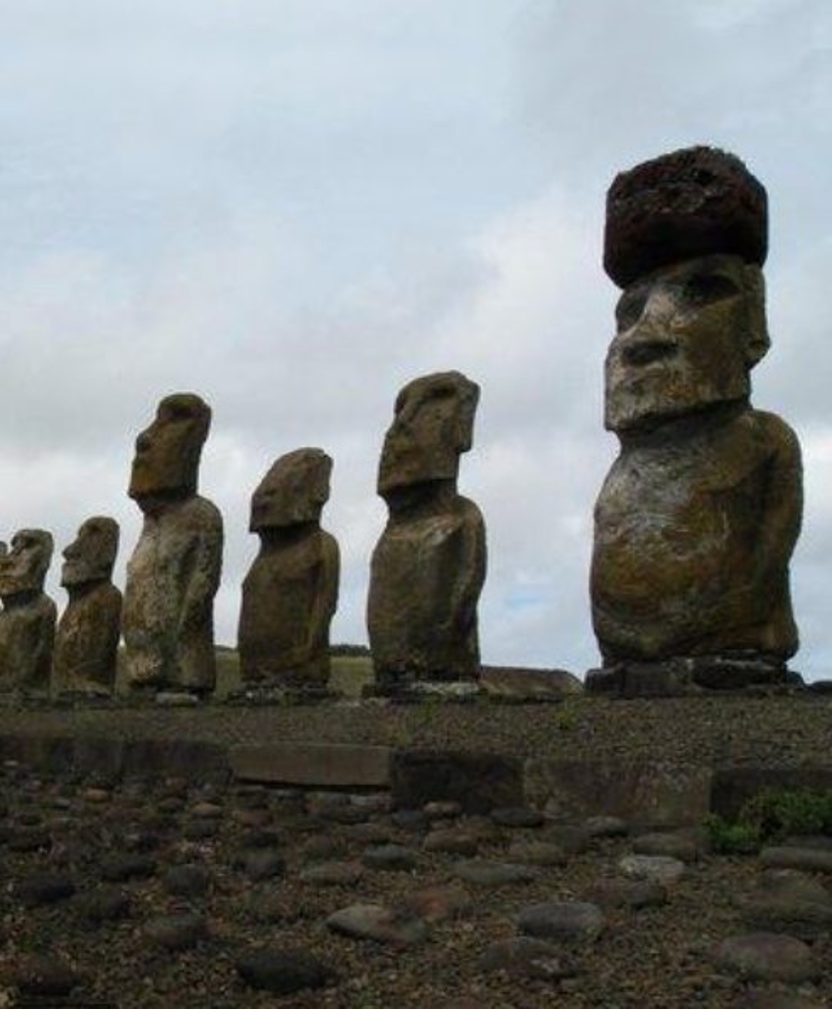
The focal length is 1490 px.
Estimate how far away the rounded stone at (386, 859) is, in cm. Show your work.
Edge pixels: (363, 855), (417, 858)
True size: about 19.4 cm
Apparent size = sqrt((417 - 363)^2 + (858 - 855)^2) = 54 px
Distance = focal length * true size / apparent size = 1490 * 19.4 / 54 = 535.3 cm
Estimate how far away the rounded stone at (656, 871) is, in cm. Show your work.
Edge pixels: (618, 866), (685, 871)
True size: about 21.6 cm
Apparent size = sqrt((685 - 618)^2 + (871 - 866)^2) = 67 px
Distance = focal length * true size / apparent size = 1490 * 21.6 / 67 = 480.4 cm
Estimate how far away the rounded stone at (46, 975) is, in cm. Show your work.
Edge pixels: (11, 978), (80, 978)
True size: about 18.8 cm
Apparent size = 80 - 11 = 69 px
Distance = focal length * true size / apparent size = 1490 * 18.8 / 69 = 406.0 cm
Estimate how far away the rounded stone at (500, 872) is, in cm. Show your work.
Edge pixels: (453, 873), (537, 873)
True size: about 27.8 cm
Apparent size = 537 - 453 = 84 px
Distance = focal length * true size / apparent size = 1490 * 27.8 / 84 = 493.1 cm
